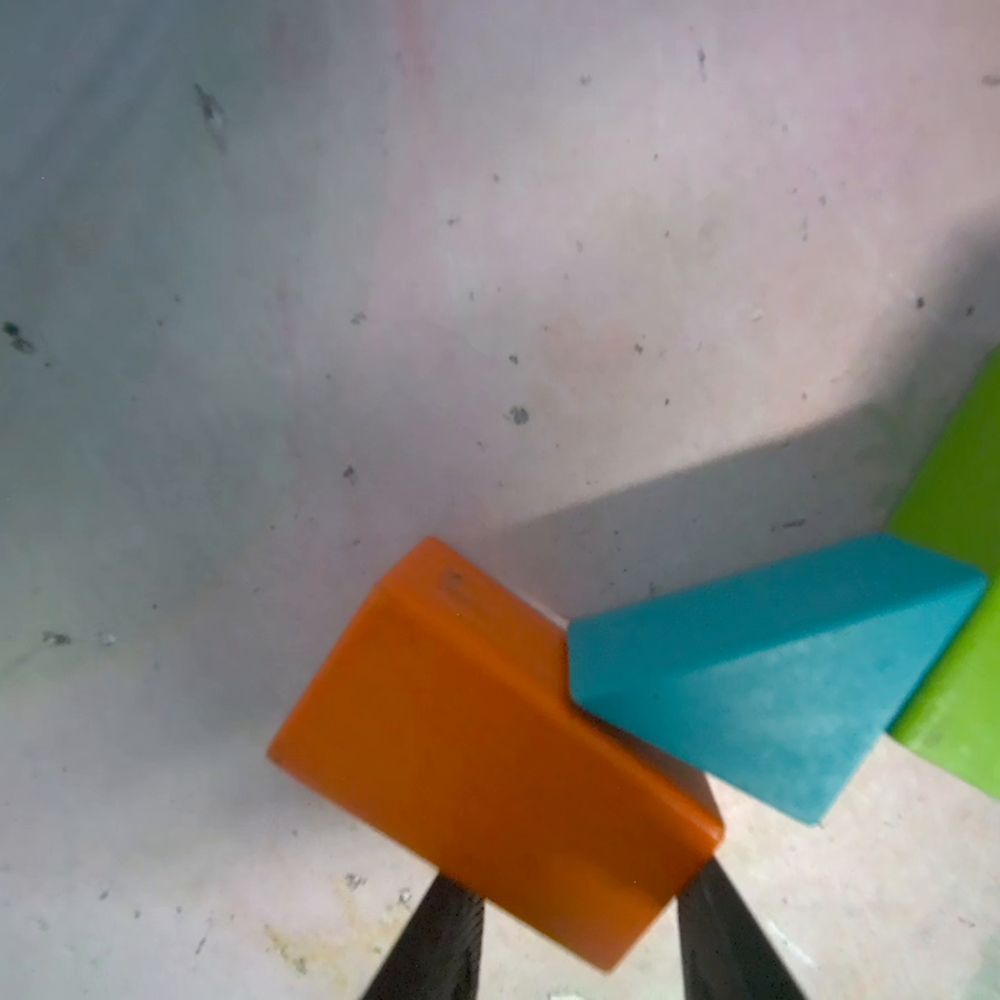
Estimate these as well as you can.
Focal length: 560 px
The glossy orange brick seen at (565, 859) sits 2 centimeters from the gripper's fingertips.
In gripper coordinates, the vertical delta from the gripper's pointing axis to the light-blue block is 4 centimeters up.
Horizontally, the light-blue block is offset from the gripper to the right.
